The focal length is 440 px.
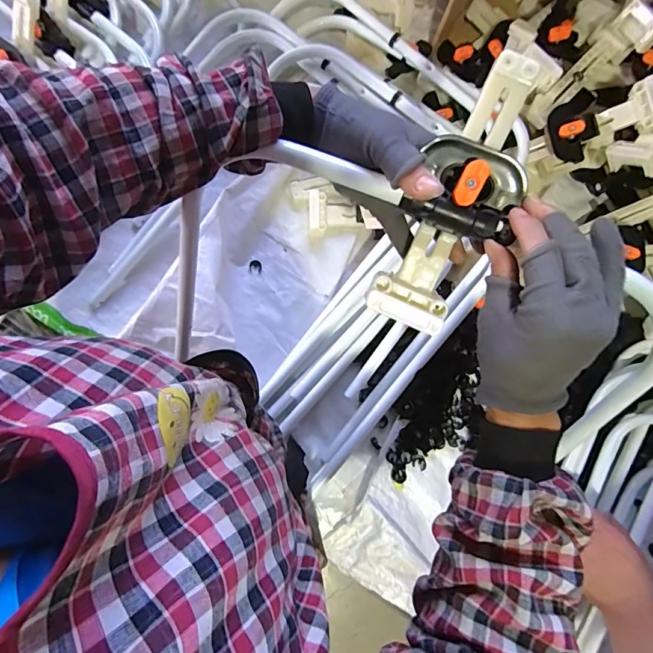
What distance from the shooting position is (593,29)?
0.670m

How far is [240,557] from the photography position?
0.203 m

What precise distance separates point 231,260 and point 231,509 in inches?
19.71

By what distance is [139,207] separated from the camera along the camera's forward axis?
32.6 cm

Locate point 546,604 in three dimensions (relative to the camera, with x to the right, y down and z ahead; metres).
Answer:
(0.142, 0.180, 0.287)

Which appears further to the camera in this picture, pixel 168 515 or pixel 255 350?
pixel 255 350

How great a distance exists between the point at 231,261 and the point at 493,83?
0.452 metres

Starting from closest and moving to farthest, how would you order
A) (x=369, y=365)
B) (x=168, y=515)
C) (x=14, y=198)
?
1. (x=168, y=515)
2. (x=14, y=198)
3. (x=369, y=365)

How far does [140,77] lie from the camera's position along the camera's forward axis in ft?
0.937

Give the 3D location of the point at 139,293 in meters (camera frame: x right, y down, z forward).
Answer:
(-0.283, -0.050, 0.670)

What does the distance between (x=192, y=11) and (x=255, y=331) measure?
551 mm

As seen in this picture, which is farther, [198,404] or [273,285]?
[273,285]

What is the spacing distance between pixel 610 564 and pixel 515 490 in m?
0.348

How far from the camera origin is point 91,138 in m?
0.273

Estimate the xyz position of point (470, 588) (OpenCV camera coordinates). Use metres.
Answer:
(0.096, 0.175, 0.296)

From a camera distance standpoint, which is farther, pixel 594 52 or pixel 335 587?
pixel 335 587

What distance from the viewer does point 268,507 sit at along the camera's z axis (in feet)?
0.789

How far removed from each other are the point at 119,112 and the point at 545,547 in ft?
1.290

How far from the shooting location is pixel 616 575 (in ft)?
1.646

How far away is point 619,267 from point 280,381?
432 millimetres

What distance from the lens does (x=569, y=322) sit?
260 millimetres

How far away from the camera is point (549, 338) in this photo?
267 millimetres

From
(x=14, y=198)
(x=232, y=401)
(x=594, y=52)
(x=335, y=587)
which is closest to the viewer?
(x=14, y=198)
